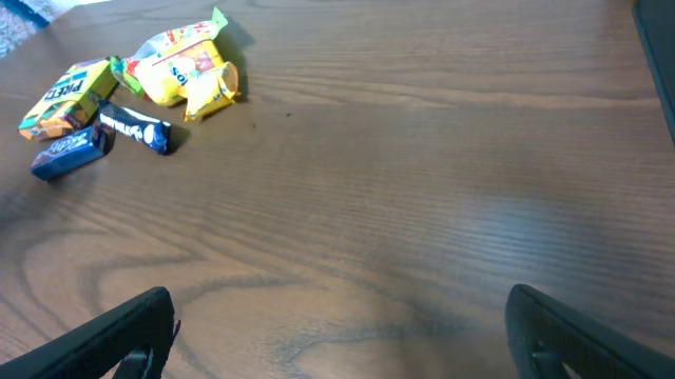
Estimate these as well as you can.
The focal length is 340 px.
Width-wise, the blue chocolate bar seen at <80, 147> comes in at 3.7 cm.
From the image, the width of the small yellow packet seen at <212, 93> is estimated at 3.9 cm.
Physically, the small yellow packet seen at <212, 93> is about 6.1 cm in length.
